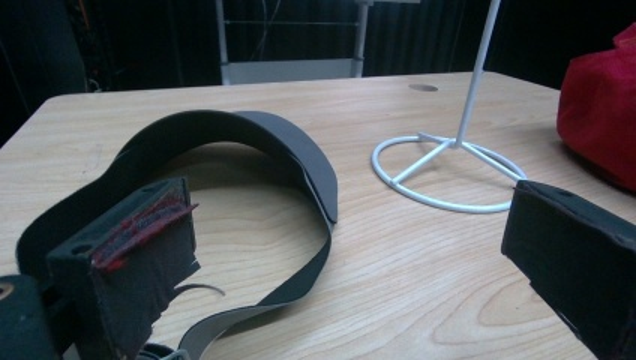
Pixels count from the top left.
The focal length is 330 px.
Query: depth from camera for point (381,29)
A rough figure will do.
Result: around 230 centimeters
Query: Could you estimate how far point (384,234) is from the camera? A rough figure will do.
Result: around 22 centimeters
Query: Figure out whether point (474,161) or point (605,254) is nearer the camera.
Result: point (605,254)
